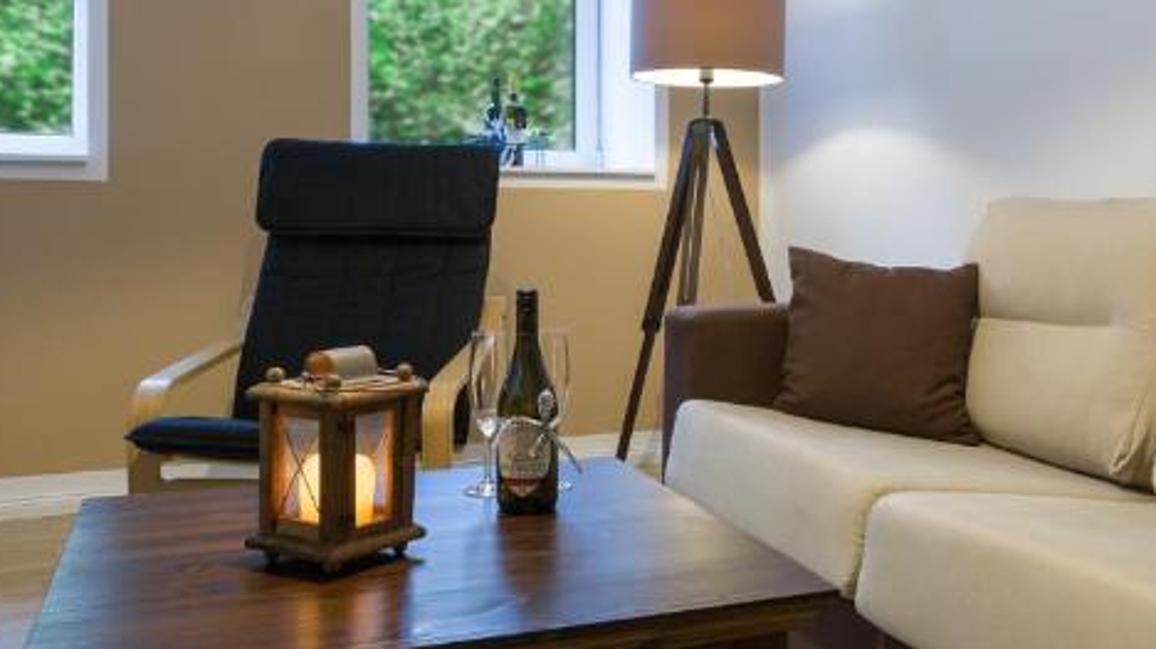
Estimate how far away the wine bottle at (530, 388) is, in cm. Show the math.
Edges: (527, 288), (526, 515)
Real size ≈ 31.6 cm
Size in pixels = √((527 − 526)² + (515 − 288)²) = 227 px
Focal length ≈ 1230 px
Depth = focal length × real size ÷ size in pixels = 1230 × 31.6 ÷ 227 = 171.2 cm
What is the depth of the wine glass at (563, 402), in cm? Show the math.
Edges: (555, 330), (570, 491)
Real size ≈ 22.7 cm
Size in pixels = √((570 − 555)² + (491 − 330)²) = 162 px
Depth = focal length × real size ÷ size in pixels = 1230 × 22.7 ÷ 162 = 172.4 cm
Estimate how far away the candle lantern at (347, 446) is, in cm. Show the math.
Edges: (338, 347), (336, 573)
Real size ≈ 26.1 cm
Size in pixels = √((338 − 336)² + (573 − 347)²) = 226 px
Depth = focal length × real size ÷ size in pixels = 1230 × 26.1 ÷ 226 = 142.0 cm
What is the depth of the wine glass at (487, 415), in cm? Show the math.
Edges: (493, 330), (476, 498)
Real size ≈ 23.8 cm
Size in pixels = √((493 − 476)² + (498 − 330)²) = 169 px
Depth = focal length × real size ÷ size in pixels = 1230 × 23.8 ÷ 169 = 173.2 cm
